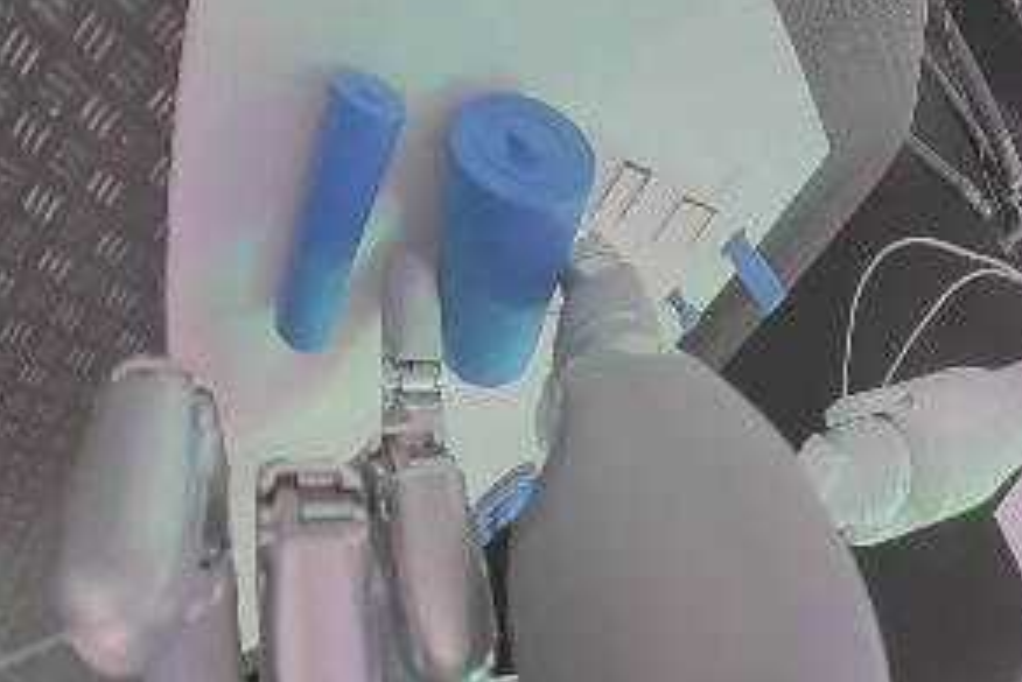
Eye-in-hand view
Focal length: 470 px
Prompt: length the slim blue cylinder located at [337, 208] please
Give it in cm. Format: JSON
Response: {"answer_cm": 4.9}

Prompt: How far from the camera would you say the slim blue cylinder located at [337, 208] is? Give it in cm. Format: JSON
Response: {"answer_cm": 8.0}

